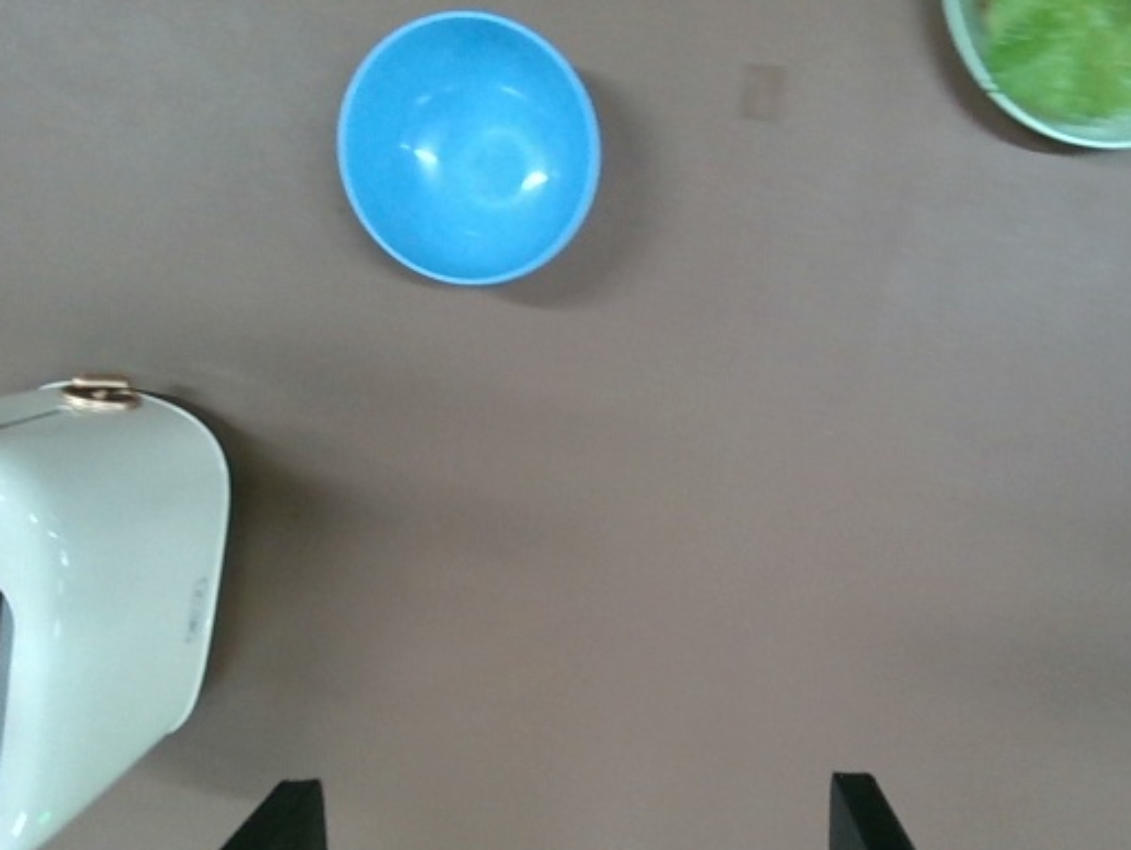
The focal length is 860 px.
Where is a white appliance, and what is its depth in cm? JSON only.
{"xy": [80, 498], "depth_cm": 39.8}
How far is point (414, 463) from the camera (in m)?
0.54
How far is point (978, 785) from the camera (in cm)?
57.8
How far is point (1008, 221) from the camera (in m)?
0.49
